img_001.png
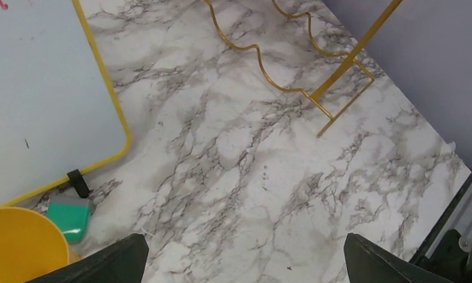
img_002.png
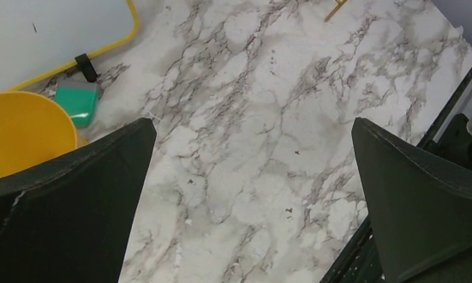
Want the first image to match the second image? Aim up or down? down
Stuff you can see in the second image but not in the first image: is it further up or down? down
